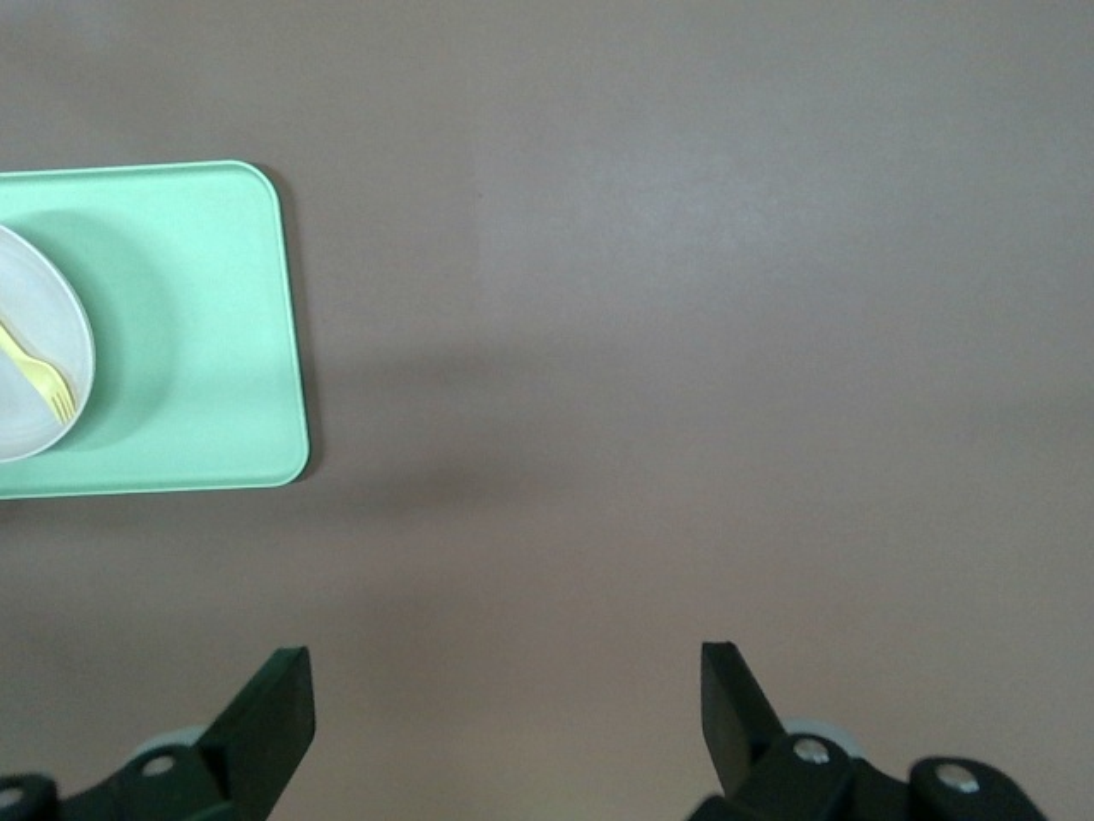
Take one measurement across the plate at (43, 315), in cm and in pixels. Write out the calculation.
Physical size ~ 6.3 cm
Edge pixels: (19, 343), (93, 343)
Size in the image = 93 - 19 = 74 px
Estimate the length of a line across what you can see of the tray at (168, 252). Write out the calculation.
Physical size ~ 26.9 cm
Edge pixels: (140, 166), (155, 489)
Size in the image = sqrt((155 - 140)**2 + (489 - 166)**2) = 323 px
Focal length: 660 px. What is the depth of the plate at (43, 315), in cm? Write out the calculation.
Depth = focal length * physical size / size in the image = 660 * 6.3 / 74 = 56.2 cm
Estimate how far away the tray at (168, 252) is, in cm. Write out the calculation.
Depth = focal length * physical size / size in the image = 660 * 26.9 / 323 = 55.0 cm
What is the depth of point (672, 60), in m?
0.501
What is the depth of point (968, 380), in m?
0.547
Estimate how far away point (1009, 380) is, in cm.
54.7
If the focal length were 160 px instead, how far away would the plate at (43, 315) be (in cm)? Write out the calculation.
Depth = focal length * physical size / size in the image = 160 * 6.3 / 74 = 13.6 cm
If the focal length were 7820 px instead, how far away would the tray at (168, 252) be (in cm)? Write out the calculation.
Depth = focal length * physical size / size in the image = 7820 * 26.9 / 323 = 651.3 cm
